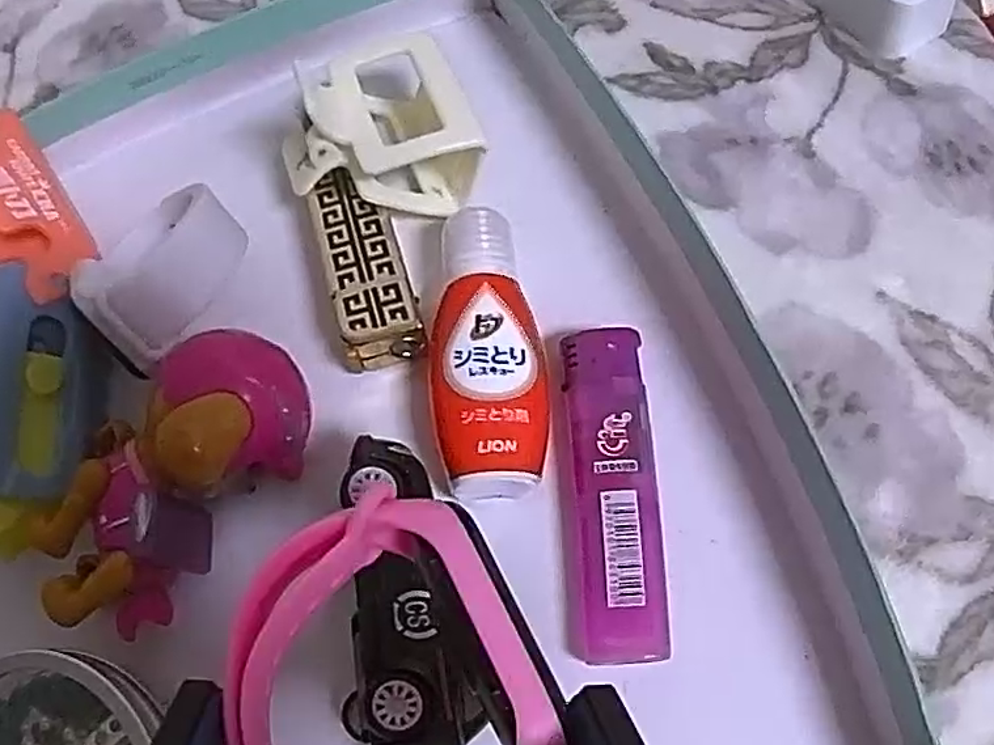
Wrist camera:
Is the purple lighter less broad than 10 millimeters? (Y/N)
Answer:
N
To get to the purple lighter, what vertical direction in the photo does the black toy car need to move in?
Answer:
Up
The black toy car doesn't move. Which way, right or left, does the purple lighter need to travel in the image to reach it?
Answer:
Left
